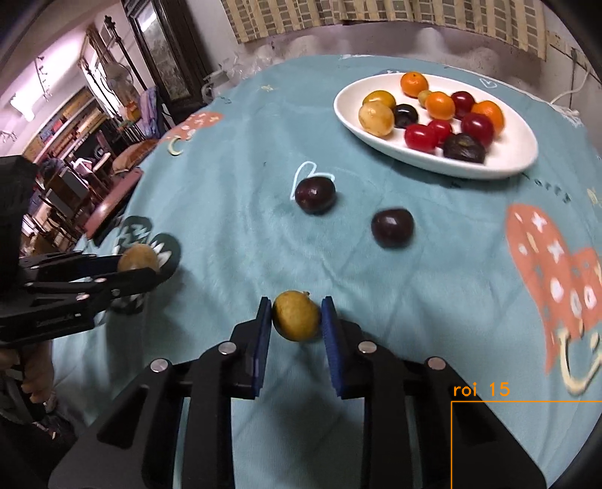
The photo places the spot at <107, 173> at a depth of 233.1 centimetres.
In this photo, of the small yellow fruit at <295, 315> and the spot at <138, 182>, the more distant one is the spot at <138, 182>.
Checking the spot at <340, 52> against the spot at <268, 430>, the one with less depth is the spot at <268, 430>.
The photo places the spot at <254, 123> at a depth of 31.2 centimetres.
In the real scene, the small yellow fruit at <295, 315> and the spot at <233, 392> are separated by 5.7 centimetres, point to point.
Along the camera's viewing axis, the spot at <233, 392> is 6.2 centimetres out.
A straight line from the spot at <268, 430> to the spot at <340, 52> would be 126.2 centimetres long.
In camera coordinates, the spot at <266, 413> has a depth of 11.4 centimetres.
